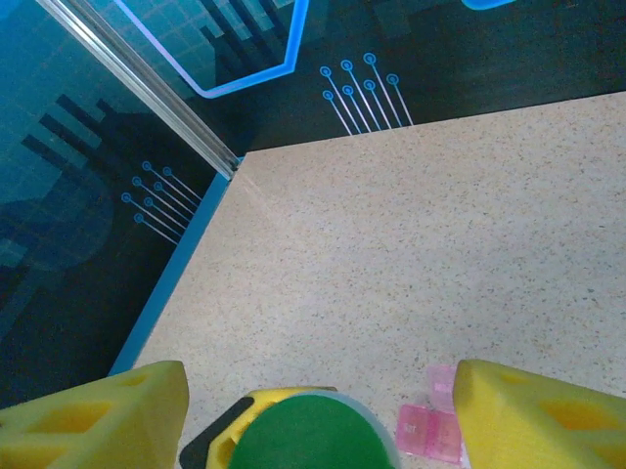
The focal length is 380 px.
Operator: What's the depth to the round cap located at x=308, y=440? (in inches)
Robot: Somewhere near 3.4 in.
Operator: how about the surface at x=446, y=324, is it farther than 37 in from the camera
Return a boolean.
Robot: false
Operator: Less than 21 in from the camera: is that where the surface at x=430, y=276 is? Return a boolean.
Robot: true
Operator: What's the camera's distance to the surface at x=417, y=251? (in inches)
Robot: The surface at x=417, y=251 sits about 18.2 in away.
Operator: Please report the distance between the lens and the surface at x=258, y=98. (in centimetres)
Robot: 65.9 cm or so.
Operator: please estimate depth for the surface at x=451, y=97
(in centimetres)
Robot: It's 52.1 cm away.
